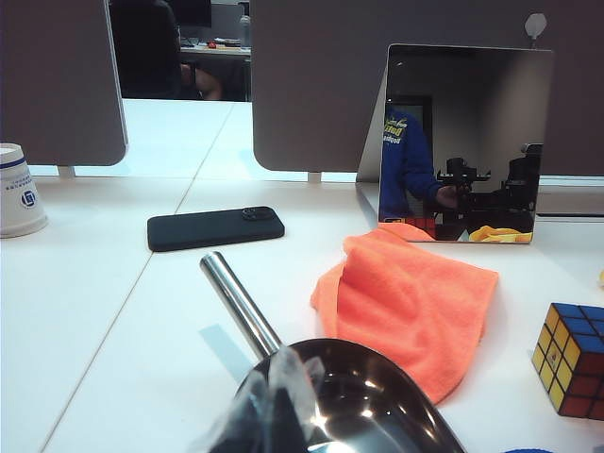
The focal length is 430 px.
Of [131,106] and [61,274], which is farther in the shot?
[131,106]

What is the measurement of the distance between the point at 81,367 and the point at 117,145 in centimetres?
43.7

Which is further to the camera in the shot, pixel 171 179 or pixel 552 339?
pixel 171 179

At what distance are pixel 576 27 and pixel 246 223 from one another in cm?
56.2

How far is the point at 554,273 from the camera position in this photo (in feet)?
1.576

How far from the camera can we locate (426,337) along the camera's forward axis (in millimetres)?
341

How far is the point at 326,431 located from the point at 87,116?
598 millimetres

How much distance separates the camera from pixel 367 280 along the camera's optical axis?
1.278 ft

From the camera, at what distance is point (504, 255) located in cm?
51.4

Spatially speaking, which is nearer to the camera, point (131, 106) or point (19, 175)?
point (19, 175)

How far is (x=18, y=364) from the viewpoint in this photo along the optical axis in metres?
0.326

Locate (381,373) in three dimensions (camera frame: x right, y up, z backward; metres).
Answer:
(0.045, -0.091, -0.268)

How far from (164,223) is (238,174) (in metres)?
0.236

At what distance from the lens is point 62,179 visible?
69.2 centimetres

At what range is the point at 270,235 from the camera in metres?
0.529

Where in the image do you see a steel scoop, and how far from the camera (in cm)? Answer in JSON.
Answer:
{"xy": [358, 397], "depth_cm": 26.1}

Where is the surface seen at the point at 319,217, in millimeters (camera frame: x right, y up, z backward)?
(13, 14, -596)

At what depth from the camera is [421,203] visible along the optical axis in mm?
536
